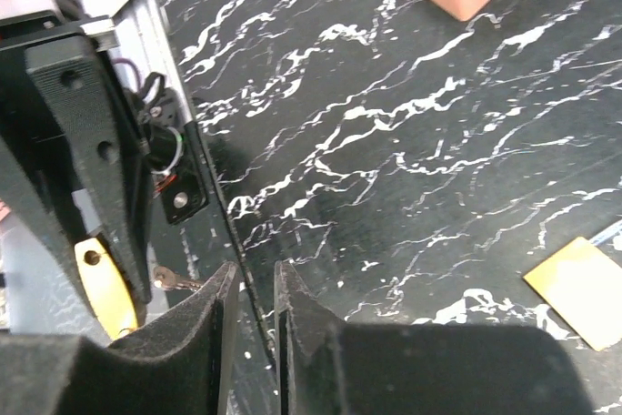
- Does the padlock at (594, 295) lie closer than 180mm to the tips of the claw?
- no
